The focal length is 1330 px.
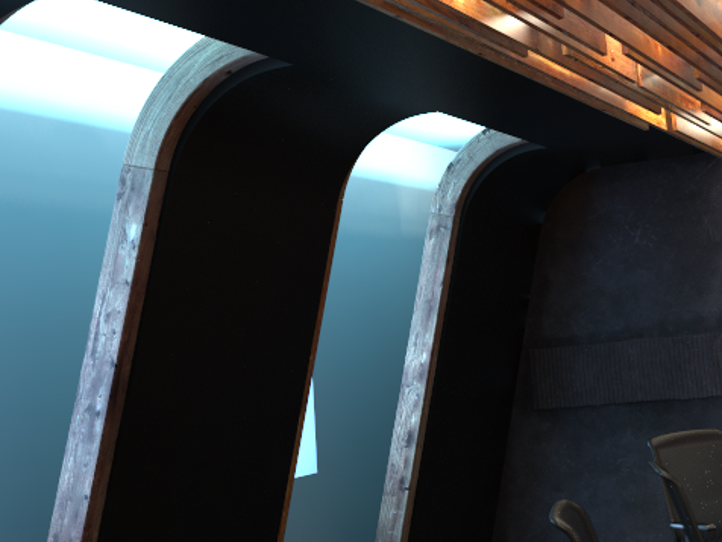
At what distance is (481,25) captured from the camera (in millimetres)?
4851

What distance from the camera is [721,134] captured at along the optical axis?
8.09 meters

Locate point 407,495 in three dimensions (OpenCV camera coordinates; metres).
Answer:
(0.32, 1.44, 9.07)

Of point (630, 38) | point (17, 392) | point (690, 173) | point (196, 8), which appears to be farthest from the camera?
point (690, 173)

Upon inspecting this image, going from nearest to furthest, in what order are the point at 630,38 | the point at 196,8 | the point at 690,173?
the point at 196,8, the point at 630,38, the point at 690,173

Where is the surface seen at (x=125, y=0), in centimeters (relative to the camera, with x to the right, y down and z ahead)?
(-83, -94, 469)

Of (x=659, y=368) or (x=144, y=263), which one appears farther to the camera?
(x=659, y=368)

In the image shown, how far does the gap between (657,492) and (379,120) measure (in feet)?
13.8

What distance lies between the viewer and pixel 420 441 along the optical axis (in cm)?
910

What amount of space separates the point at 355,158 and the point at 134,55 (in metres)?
1.43

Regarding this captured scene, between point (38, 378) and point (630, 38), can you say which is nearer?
point (630, 38)

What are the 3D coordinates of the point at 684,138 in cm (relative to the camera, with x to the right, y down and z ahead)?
(200, -80, 809)

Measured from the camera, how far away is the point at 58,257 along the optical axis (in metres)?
7.28

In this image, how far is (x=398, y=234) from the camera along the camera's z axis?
1093cm

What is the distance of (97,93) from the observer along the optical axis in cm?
765

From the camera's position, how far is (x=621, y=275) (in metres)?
10.1

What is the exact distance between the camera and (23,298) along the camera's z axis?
277 inches

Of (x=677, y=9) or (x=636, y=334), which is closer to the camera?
(x=677, y=9)

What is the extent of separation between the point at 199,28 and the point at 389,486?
15.4 ft

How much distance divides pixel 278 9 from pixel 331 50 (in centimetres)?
73

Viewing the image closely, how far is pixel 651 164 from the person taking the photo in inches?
394

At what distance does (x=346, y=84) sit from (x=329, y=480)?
400 cm

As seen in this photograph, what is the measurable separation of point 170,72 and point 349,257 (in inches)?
168
